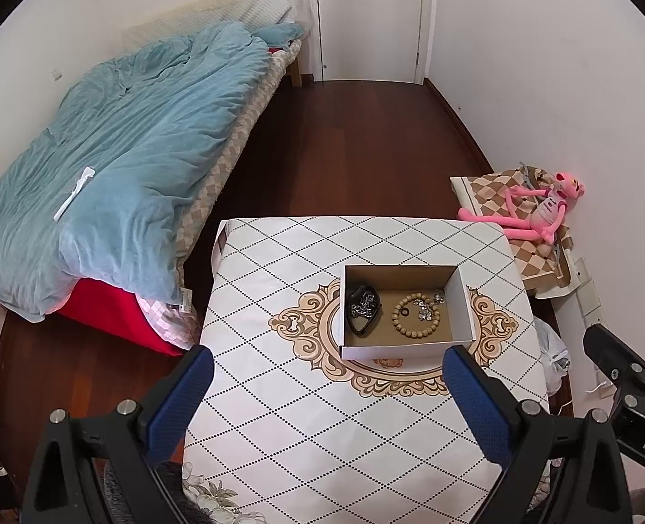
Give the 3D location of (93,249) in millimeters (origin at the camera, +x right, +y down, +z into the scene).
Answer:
(-401, -24, 377)

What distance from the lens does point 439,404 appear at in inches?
13.70

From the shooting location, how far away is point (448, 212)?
3.831 ft

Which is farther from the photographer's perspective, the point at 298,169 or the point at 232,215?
the point at 298,169

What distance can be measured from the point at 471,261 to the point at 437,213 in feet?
2.46

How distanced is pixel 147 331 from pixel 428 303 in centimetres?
60.2

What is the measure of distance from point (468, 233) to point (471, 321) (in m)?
0.24

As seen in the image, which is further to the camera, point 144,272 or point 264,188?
point 264,188

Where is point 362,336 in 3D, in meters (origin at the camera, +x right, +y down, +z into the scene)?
(0.061, 0.112, 0.416)

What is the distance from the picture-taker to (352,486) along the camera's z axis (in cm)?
29.1

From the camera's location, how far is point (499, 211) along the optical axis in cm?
83.6

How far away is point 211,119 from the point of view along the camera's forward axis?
0.66 m

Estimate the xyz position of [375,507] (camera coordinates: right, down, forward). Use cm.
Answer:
(7.0, 32.9, 27.0)

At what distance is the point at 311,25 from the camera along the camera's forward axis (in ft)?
5.20

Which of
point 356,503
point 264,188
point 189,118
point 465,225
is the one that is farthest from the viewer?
point 264,188

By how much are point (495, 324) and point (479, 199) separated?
620 mm

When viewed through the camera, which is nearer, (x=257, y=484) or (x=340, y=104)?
(x=257, y=484)

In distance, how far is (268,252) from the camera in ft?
1.69

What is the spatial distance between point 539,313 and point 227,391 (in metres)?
1.01

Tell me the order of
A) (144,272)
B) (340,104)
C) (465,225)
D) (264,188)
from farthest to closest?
(340,104) > (264,188) > (465,225) > (144,272)

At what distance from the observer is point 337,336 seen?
1.378 feet

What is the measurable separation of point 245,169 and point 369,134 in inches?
29.08

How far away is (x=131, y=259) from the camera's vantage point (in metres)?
0.41
